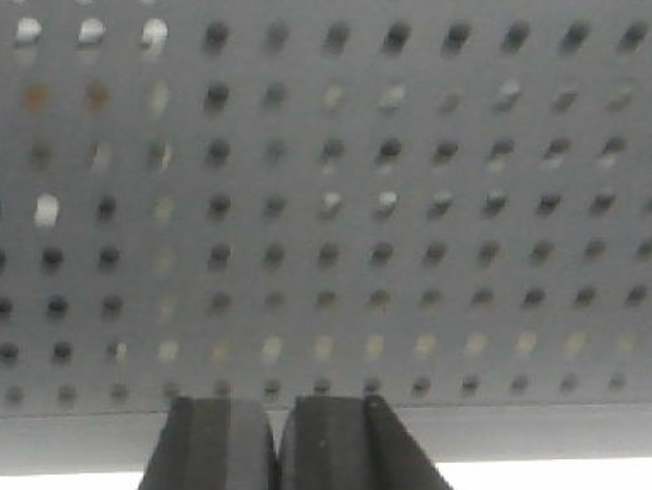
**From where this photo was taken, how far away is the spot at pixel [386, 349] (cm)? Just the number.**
26.5

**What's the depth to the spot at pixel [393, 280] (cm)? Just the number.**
25.6

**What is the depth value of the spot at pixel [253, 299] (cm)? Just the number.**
25.4

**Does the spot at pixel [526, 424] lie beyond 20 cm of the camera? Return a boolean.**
True

